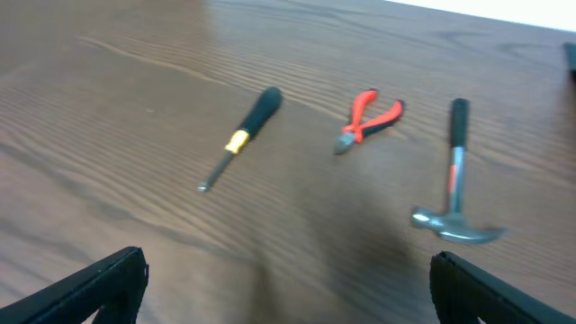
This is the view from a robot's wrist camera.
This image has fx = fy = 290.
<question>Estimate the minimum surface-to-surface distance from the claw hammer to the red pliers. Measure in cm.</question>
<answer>4.7</answer>
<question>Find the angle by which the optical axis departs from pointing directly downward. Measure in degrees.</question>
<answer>40</answer>
